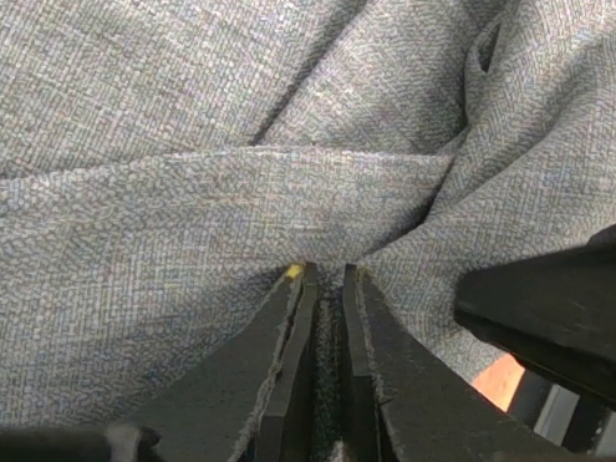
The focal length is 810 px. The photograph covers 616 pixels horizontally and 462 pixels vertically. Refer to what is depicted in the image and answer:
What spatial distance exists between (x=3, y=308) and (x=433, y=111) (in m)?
0.09

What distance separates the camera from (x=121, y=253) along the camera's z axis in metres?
0.13

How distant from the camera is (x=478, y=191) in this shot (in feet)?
0.51

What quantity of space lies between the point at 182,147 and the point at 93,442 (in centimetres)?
10.6

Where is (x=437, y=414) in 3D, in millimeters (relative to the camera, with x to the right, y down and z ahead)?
(13, 19, 83)

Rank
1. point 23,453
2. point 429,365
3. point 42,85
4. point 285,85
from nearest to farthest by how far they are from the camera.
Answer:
point 23,453 < point 429,365 < point 42,85 < point 285,85

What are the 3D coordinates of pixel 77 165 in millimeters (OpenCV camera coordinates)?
(-36, -11, 128)

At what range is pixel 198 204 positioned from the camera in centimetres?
13.7

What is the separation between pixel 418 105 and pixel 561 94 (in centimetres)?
2.9

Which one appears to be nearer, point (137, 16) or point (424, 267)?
point (137, 16)

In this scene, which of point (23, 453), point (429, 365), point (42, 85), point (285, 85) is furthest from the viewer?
point (285, 85)

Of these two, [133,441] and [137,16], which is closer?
[133,441]

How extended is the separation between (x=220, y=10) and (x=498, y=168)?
6.3cm

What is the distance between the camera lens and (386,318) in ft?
0.38

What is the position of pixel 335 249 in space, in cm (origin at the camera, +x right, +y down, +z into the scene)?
(0.5, 0.3, 15.4)

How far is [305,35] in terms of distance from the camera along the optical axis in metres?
0.15

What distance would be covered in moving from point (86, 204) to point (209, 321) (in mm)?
31

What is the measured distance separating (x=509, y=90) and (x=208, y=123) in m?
0.06

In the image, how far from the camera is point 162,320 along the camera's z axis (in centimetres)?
13.8

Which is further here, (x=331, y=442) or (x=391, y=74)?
(x=391, y=74)

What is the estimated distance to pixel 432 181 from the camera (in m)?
0.16

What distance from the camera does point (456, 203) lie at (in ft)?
0.51

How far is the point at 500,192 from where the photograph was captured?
152 mm
